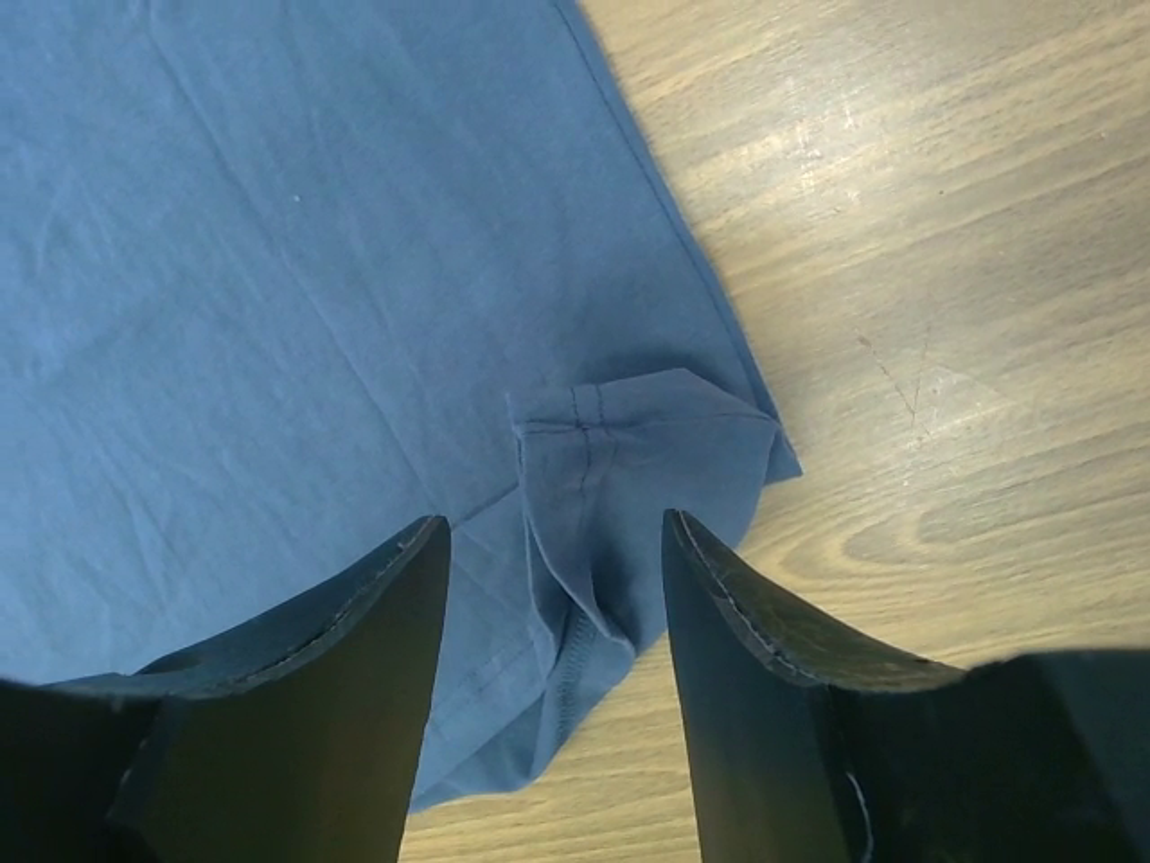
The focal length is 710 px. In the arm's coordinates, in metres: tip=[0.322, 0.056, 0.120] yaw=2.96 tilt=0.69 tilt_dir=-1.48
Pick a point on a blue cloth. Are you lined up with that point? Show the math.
Blue cloth: pixel (353, 268)
Where the gripper would land if lowered straight down: (602, 463)
Error right in the picture ≈ -0.092 m
Error up in the picture ≈ 0.055 m
Picture right, in the arm's axes = (cos(yaw), sin(yaw)) = (cos(2.96), sin(2.96)) = (-0.984, 0.181)
Picture up, in the arm's axes = (-sin(yaw), cos(yaw)) = (-0.181, -0.984)
Move = error right × picture right + error up × picture up = -0.092 × (-0.984, 0.181) + 0.055 × (-0.181, -0.984) = (0.081, -0.071) m
Target = tip + move = (0.322, 0.056) + (0.081, -0.071) = (0.403, -0.015) m
Length of the move = √(0.081² + (-0.071)²) = 0.108 m
Lined up (within 0.02 m)? 0.108 ≥ 0.02, so no
